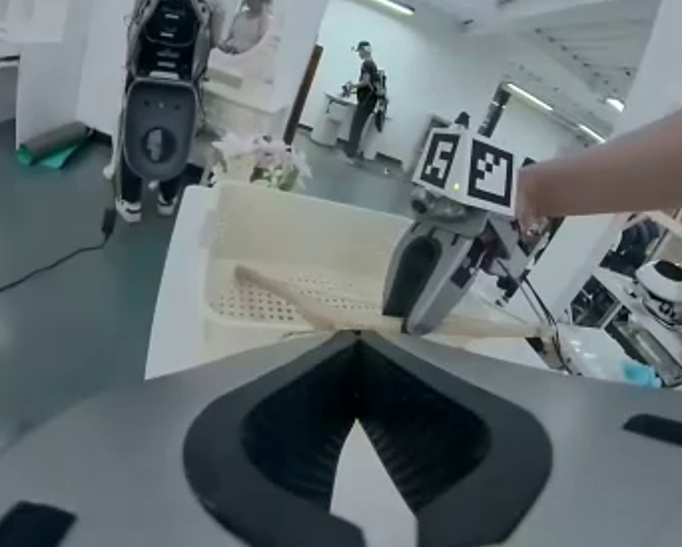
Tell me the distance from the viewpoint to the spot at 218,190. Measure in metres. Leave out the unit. 0.38
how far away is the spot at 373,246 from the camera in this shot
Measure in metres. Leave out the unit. 0.56
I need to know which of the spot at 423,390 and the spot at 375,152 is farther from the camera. spot at 375,152
